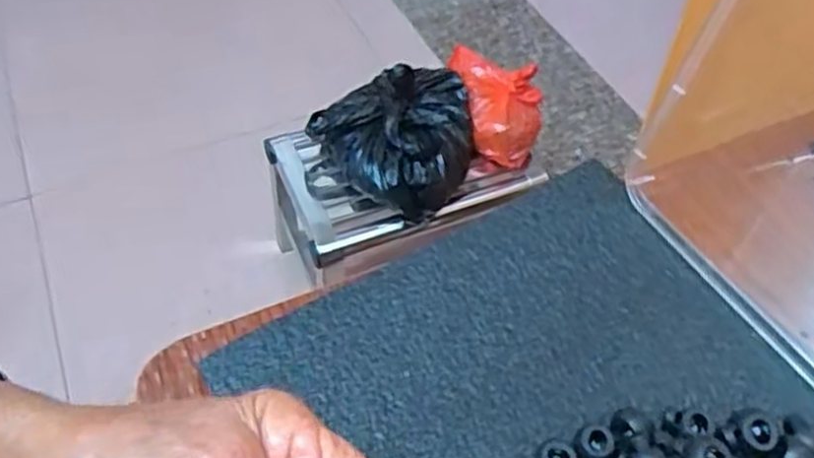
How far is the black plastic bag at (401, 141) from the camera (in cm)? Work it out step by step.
Endpoints: (342, 179), (465, 86)
Actual span ≈ 17.8 cm
Apparent span = √((465 - 342)² + (179 - 86)²) = 154 px
Focal length ≈ 760 px
Distance = focal length × actual span / apparent span = 760 × 17.8 / 154 = 87.8 cm
